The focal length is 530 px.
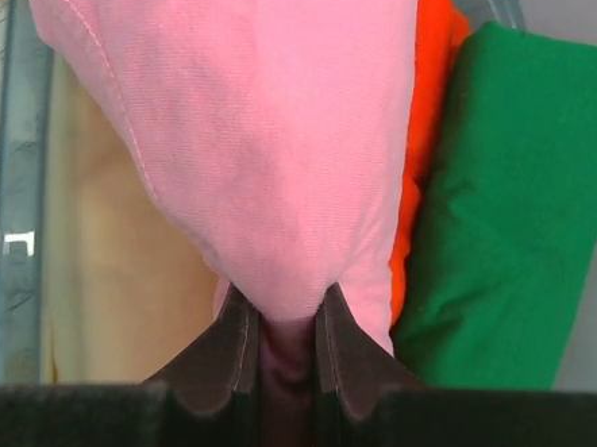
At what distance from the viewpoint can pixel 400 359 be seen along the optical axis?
234 millimetres

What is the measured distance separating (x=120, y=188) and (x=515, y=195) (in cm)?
16.2

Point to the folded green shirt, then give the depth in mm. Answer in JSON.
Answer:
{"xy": [517, 205], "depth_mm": 230}

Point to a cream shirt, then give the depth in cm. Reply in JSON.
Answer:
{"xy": [122, 272], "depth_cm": 17.6}

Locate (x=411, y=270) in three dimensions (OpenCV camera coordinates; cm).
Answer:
(5.1, 2.1, 24.0)

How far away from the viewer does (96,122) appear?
17.0cm

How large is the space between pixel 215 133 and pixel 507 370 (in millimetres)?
180

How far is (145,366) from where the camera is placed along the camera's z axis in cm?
17.9

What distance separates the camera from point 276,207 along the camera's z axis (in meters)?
0.11

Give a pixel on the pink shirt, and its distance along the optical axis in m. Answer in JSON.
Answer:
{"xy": [255, 97], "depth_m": 0.110}

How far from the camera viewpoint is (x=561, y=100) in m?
0.23

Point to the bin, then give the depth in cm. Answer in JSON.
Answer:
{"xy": [10, 162], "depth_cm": 15.0}

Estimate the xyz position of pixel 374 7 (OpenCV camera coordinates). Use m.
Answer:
(0.018, -0.051, 0.124)

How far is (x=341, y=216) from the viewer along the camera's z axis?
4.83 inches

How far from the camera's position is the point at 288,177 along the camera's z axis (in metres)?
0.11

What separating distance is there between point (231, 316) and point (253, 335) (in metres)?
0.01

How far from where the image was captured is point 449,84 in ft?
0.78

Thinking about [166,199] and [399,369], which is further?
[166,199]

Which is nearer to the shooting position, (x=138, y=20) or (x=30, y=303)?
(x=138, y=20)

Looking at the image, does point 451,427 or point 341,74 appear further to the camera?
point 341,74

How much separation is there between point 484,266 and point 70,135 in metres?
0.17

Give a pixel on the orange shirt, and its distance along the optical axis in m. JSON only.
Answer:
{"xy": [435, 43], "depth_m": 0.229}
